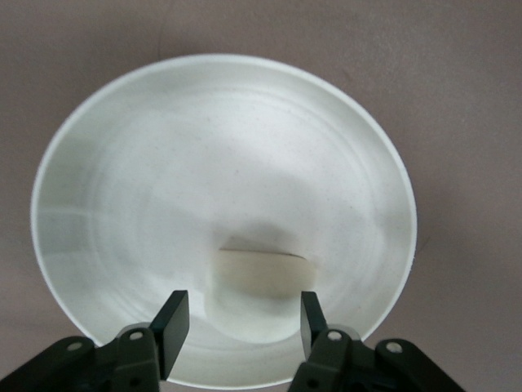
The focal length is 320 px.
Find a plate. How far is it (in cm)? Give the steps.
Location: (163, 163)
Edge pixels: (58, 131), (392, 308)
Span in pixels = sqrt((392 - 58)^2 + (308 - 131)^2) = 378 px
Actual span: about 18.5 cm
Distance from the camera = focal length * actual span / span in pixels = 320 * 18.5 / 378 = 15.7 cm
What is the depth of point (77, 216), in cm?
16.9
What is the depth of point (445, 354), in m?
0.226
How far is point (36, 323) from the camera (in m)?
0.209
